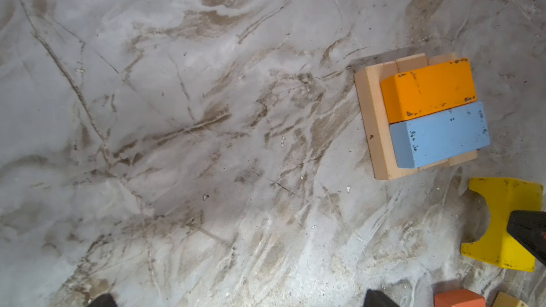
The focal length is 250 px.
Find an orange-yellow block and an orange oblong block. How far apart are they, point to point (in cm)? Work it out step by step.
Orange-yellow block: at (430, 89), depth ≈ 16.4 cm
Orange oblong block: at (459, 306), depth ≈ 18.3 cm
Difference in the image plane ≈ 14.6 cm
Depth difference = 18.3 − 16.4 = 1.9 cm
Distance = √(difference in the image plane² + depth difference²) = √(14.6² + 1.9²) = 14.7 cm
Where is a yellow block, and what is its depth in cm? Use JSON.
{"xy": [509, 194], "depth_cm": 17.6}
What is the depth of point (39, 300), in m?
0.15
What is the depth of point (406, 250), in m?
0.19
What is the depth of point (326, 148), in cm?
18.3
